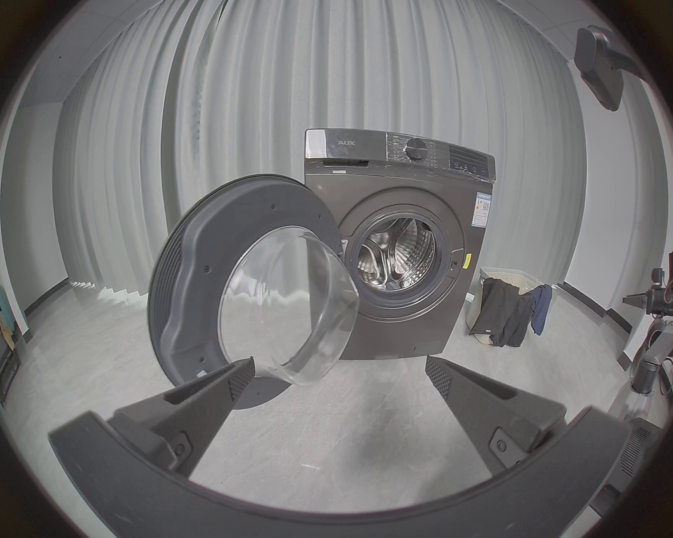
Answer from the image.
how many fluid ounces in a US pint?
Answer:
16 fluid ounces
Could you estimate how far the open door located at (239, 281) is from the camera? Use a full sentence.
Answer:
The photo places the open door located at (239, 281) at a depth of 8.9 inches.
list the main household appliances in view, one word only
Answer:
washer
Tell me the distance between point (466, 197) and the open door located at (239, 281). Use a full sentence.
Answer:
A string stretched from point (466, 197) to the open door located at (239, 281) would measure 24.4 inches.
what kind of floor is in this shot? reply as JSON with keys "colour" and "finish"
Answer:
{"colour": "light grey", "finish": "smooth"}
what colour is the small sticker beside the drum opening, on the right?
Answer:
bright yellow
